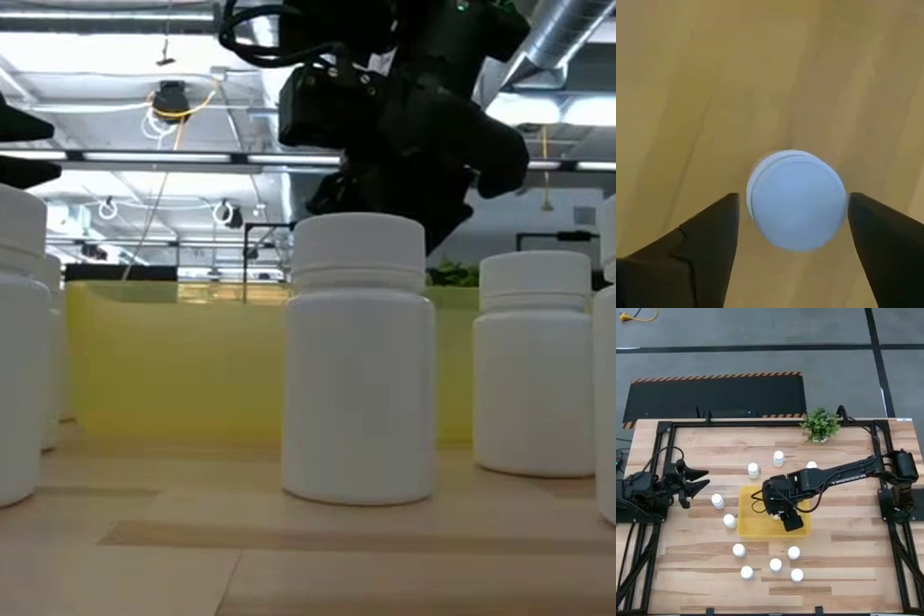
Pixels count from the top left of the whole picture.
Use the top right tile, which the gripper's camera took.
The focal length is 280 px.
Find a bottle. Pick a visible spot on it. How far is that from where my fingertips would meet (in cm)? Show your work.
Where the fingertips would meet: pixel (796, 203), depth ≈ 10.9 cm
Bottle: pixel (797, 199), depth ≈ 10.1 cm
Forward = object depth - fingertip depth = 10.1 - 10.9 = -0.8 cm
Right of the fingertips ≈ 0.0 cm
Down from the fingertips ≈ -0.3 cm
Total distance = sqrt(forward^2 + right^2 + down^2) = sqrt((-0.8)^2 + 0.0^2 + (-0.3)^2) = 0.9 cm
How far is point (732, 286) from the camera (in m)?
0.173
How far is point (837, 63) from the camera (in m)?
0.176
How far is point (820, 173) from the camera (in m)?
0.101
